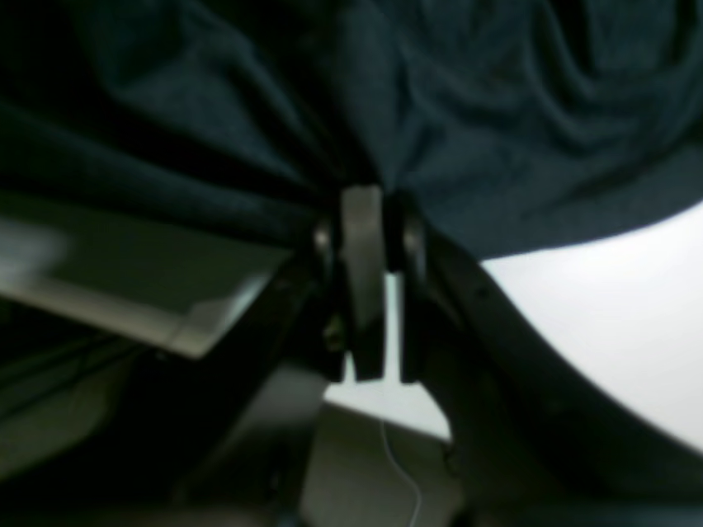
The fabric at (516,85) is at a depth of sixteen centimetres.
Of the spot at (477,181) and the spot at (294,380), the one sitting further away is the spot at (477,181).
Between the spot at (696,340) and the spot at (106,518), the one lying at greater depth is the spot at (696,340).
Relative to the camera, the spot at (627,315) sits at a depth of seventeen centimetres.
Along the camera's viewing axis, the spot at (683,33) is sixteen centimetres out.
